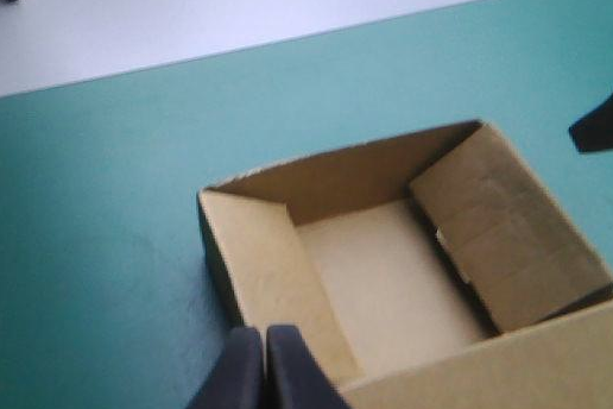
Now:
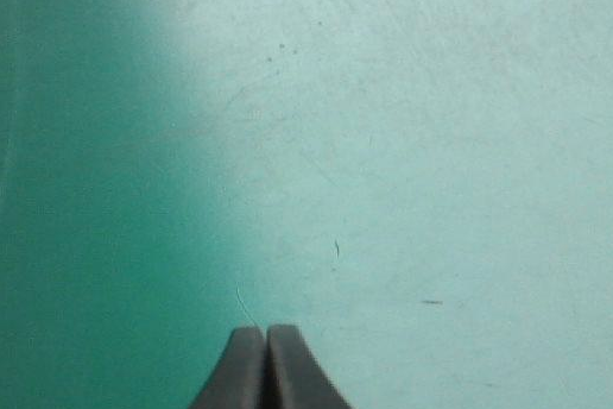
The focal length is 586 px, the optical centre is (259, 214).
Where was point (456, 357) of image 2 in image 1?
out of view
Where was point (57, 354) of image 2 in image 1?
out of view
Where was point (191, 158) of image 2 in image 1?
out of view
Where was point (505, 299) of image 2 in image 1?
out of view
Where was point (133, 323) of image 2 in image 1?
out of view
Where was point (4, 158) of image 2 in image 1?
out of view
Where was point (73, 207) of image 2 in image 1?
out of view
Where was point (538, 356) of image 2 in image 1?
out of view
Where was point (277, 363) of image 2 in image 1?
on the gripper
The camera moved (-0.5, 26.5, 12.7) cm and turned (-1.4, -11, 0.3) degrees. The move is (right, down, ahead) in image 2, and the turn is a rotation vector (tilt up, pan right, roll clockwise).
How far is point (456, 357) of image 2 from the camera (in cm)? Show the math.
In image 1: out of view, so can't triangulate
Estimated depth ≈ 25.3 cm
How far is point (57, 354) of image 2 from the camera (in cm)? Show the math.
In image 1: out of view, so can't triangulate
Estimated depth ≈ 27.7 cm
